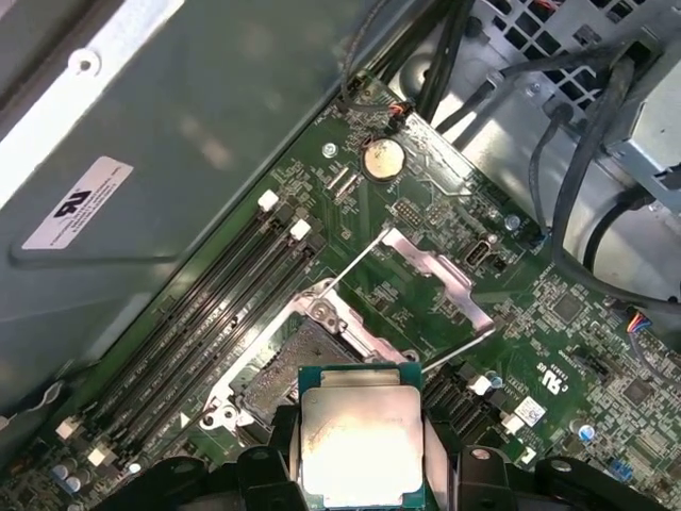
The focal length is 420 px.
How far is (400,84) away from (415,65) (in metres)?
0.013

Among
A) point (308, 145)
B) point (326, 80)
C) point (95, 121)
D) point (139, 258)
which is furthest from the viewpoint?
point (308, 145)

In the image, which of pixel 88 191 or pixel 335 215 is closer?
pixel 88 191

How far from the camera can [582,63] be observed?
193 millimetres

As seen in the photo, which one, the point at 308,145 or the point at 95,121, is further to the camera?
the point at 308,145

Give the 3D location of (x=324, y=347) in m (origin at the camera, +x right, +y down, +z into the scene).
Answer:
(-0.007, 0.044, 0.213)

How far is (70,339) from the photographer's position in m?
0.175

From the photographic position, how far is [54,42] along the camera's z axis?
0.218ft

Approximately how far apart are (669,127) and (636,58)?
0.040 metres

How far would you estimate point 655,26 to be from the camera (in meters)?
0.157

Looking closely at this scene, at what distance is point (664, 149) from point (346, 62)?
0.122 metres

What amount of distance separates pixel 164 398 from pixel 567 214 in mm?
211

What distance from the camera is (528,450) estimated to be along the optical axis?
219 mm

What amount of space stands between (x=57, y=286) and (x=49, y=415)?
132mm

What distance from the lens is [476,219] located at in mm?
217

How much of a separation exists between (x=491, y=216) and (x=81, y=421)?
0.750 feet

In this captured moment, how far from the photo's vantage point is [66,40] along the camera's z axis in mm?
67

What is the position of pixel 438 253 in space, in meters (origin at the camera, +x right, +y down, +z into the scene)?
(0.051, -0.003, 0.216)

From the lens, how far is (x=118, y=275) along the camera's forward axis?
16.2 cm

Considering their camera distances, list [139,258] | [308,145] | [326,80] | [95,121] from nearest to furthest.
[95,121], [139,258], [326,80], [308,145]

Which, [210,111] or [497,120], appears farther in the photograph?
[497,120]

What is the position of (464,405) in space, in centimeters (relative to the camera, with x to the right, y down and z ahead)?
(6.4, 7.3, 21.3)

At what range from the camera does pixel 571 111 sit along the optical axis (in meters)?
0.226
